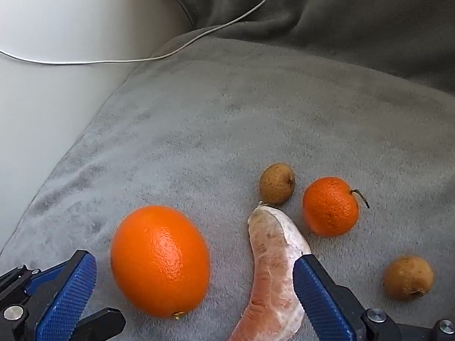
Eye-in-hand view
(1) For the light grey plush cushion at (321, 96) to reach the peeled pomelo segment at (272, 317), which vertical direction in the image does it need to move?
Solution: down
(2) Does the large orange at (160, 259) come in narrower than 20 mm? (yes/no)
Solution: no
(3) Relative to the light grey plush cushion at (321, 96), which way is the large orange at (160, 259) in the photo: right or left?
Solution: left
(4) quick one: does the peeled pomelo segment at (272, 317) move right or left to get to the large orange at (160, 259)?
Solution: left
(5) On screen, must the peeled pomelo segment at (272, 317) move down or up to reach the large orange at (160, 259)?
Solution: up
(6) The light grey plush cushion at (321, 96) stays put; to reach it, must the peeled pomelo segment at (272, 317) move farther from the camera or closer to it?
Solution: farther
